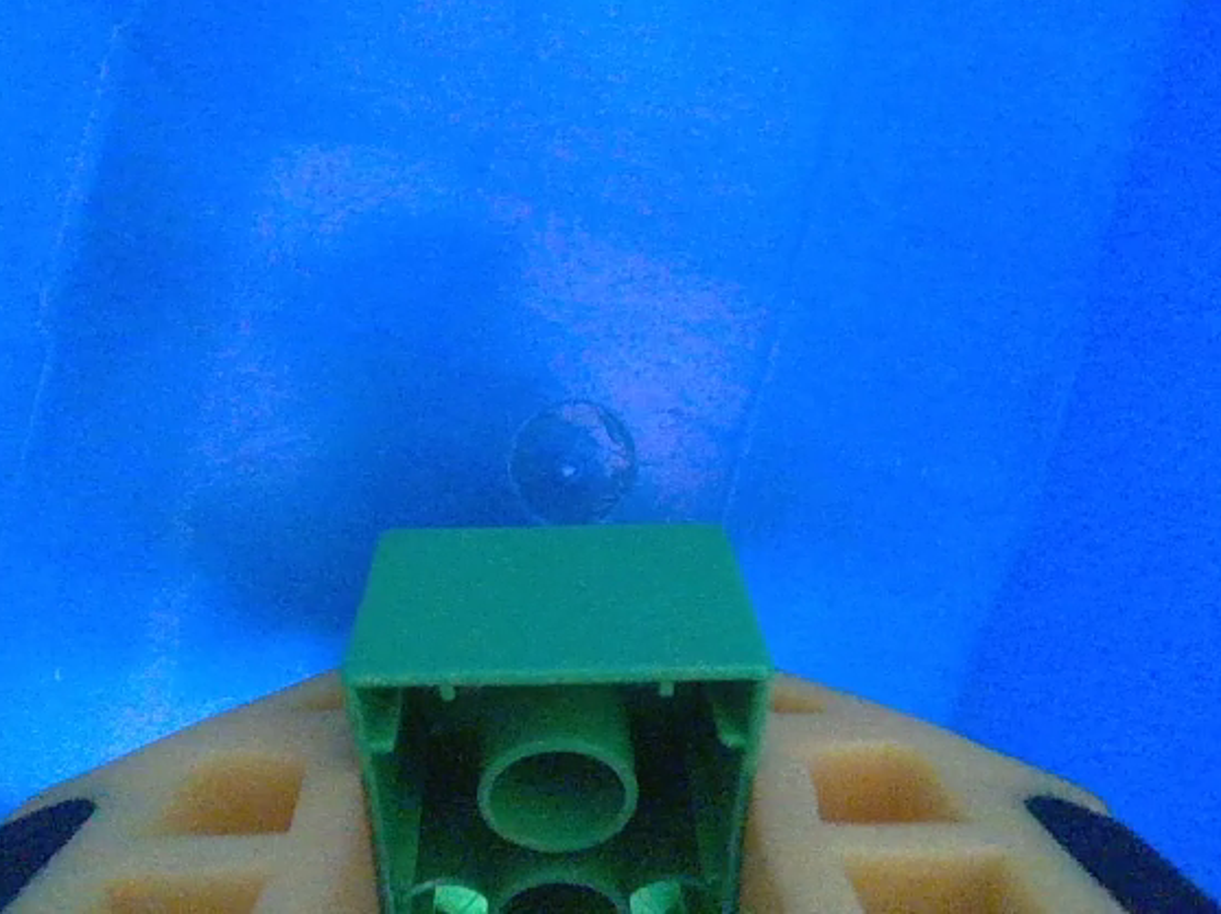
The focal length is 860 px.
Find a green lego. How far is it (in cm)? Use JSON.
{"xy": [620, 803], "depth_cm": 7.6}
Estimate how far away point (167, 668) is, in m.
0.102
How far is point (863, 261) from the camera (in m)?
0.110
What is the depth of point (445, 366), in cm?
10.4
